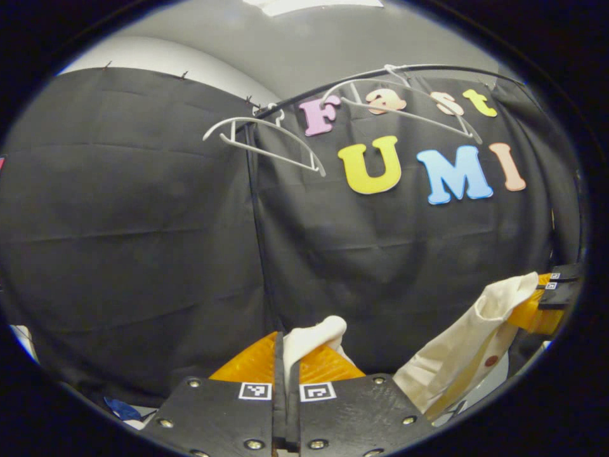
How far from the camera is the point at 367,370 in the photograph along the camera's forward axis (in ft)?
2.552

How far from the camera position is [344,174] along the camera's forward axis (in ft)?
3.172

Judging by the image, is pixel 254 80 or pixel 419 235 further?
pixel 254 80

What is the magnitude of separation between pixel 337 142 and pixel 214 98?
2.946 feet

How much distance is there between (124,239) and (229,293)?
53.4cm

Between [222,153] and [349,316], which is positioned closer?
[349,316]

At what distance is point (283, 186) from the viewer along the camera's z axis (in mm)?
1047

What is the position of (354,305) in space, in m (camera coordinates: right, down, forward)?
(0.238, 0.402, 0.861)

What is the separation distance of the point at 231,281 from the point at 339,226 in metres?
0.578

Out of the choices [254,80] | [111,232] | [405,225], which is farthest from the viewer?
[254,80]

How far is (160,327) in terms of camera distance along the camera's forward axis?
0.544m

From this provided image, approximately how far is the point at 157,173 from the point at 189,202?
0.211 meters

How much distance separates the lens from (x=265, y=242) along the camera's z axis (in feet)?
3.441

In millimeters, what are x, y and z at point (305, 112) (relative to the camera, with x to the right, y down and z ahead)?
(27, -881, 1150)

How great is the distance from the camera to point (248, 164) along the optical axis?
113.3 centimetres

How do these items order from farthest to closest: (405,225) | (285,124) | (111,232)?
(285,124)
(405,225)
(111,232)

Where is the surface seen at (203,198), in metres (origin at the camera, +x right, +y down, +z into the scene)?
(-0.460, -0.160, 0.838)

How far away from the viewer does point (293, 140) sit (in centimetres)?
111.9

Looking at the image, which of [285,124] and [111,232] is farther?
[285,124]

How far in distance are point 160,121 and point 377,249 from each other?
4.090ft

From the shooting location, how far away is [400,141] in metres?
0.874

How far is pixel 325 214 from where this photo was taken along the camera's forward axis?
0.961 meters

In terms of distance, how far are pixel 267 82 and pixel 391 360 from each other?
349.1cm
